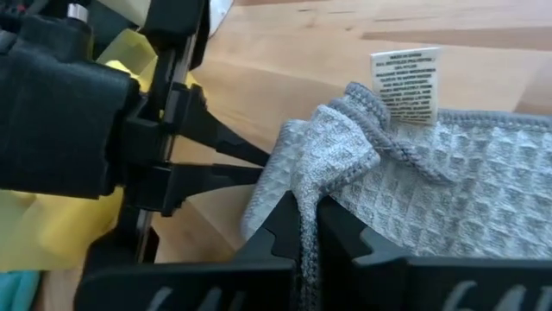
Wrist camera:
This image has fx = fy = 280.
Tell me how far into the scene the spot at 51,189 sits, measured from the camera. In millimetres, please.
105
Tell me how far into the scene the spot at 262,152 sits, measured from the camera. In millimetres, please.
195
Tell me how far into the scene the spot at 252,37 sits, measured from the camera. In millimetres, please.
316
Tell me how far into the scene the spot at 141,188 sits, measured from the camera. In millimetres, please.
136
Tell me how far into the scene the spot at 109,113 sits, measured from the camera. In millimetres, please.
111
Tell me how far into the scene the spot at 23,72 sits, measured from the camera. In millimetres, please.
96
